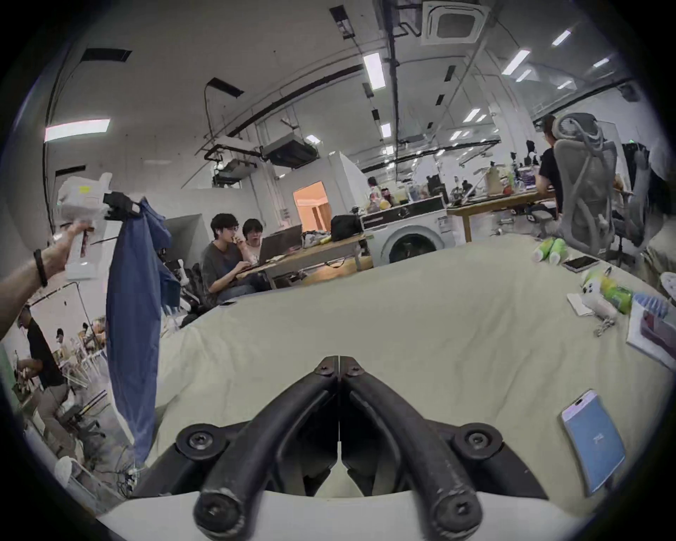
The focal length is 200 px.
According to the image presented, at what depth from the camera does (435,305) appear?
489 mm

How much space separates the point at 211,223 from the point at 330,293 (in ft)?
4.263

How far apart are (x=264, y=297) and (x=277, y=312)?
397mm

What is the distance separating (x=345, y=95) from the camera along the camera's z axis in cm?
516.5

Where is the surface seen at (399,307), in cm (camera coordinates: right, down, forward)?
(17.6, 10.5, 54.9)

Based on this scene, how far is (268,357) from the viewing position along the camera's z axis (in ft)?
1.589

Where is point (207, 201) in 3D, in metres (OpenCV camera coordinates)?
(-3.549, -1.877, 4.520)

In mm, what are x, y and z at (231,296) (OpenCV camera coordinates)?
(-857, 206, 1461)

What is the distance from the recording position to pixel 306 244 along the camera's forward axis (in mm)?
1560

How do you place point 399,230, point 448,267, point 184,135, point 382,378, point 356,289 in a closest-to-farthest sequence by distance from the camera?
point 382,378 < point 448,267 < point 356,289 < point 399,230 < point 184,135

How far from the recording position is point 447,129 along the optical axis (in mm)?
5957

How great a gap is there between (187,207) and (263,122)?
12.645ft

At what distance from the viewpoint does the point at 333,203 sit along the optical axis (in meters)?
6.137

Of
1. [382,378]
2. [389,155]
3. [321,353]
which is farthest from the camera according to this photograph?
[389,155]

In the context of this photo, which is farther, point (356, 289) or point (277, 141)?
point (277, 141)

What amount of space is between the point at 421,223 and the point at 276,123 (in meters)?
7.105

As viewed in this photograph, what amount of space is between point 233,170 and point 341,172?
3.318 meters

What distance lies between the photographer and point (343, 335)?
0.501m

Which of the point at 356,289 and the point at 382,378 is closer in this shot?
the point at 382,378

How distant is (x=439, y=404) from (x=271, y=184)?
689.8cm

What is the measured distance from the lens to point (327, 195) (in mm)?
6103

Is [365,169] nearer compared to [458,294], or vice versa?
[458,294]

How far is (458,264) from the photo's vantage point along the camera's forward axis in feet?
2.302
